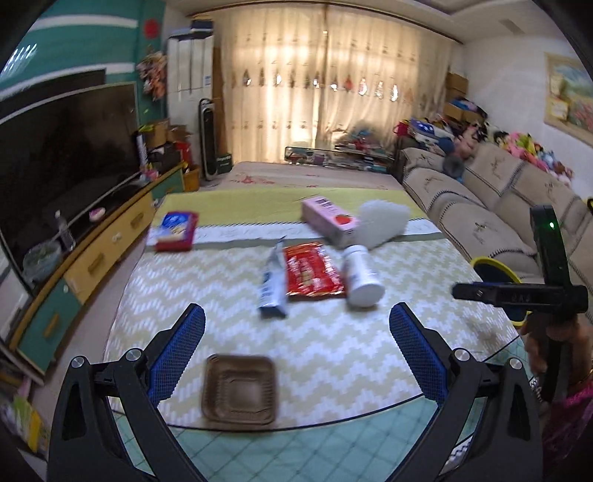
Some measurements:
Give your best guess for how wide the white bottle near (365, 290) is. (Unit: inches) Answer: The white bottle near (365, 290) has a width of 1.6 inches.
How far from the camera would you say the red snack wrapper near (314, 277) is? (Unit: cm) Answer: From the viewpoint of this photo, the red snack wrapper near (314, 277) is 31.3 centimetres away.
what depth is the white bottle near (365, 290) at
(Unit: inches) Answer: The estimated depth of the white bottle near (365, 290) from the camera is 10.4 inches.
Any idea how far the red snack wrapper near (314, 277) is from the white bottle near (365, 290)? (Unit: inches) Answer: The white bottle near (365, 290) lies at a distance from the red snack wrapper near (314, 277) of about 3.0 inches.
